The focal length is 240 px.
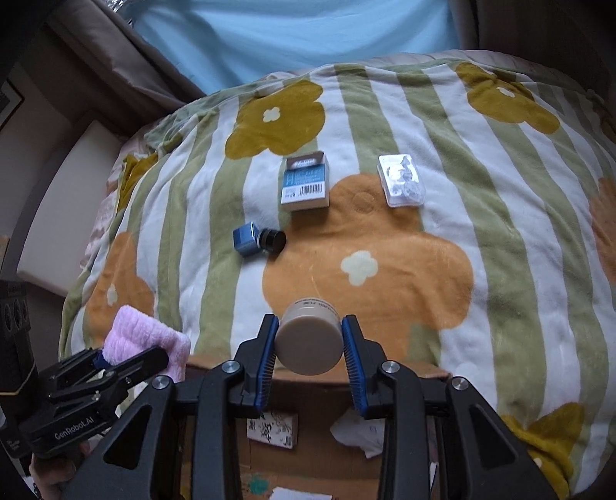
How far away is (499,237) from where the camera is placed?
0.223 meters

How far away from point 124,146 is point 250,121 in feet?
1.999

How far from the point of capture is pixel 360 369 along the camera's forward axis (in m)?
0.078

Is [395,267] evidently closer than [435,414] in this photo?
No

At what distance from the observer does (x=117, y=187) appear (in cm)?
54.4

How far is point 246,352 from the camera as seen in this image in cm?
9.0

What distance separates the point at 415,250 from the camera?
26.7cm

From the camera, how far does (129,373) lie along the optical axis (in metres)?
0.105

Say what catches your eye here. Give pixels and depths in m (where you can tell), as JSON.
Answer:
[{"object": "white ledge", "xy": [57, 215]}, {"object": "blue curtain", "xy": [289, 34]}, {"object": "beige round jar", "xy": [308, 339], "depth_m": 0.104}, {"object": "box", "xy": [327, 453], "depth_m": 0.213}]

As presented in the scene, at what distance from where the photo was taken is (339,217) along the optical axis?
0.330 meters

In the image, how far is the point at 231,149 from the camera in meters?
0.469

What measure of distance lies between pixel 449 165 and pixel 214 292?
0.428m

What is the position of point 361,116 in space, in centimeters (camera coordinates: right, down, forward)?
(10.1, -27.6, 37.5)

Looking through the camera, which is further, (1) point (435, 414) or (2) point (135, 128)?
(2) point (135, 128)

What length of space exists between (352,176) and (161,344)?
31.8 cm

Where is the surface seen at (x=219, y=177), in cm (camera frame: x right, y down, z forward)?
(-17.4, -16.8, 42.0)

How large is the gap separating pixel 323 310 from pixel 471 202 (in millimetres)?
284
